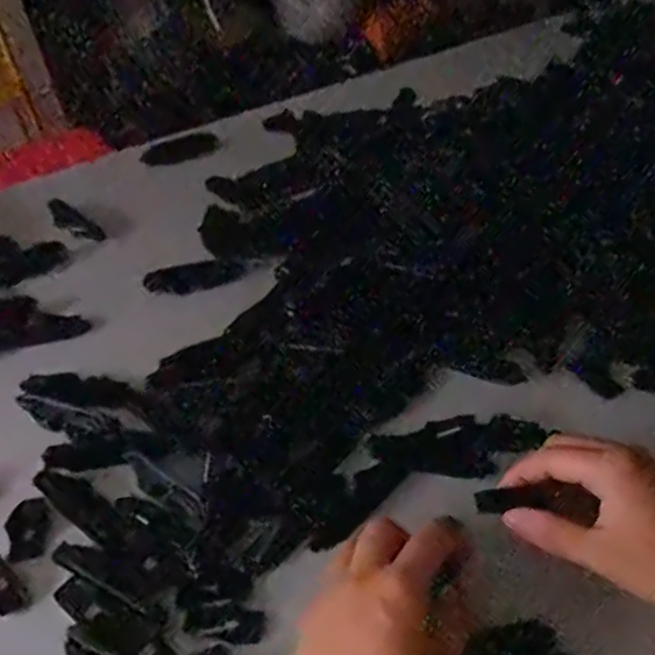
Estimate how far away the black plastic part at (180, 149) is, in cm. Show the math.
Opposite edges: (140, 160), (219, 139)
Real span ≈ 8.1 cm
Span in the image = sqrt((219 - 140)^2 + (160 - 139)^2) = 82 px
Focal length ≈ 690 px
Distance = focal length * real span / span in the image = 690 * 8.1 / 82 = 68.2 cm
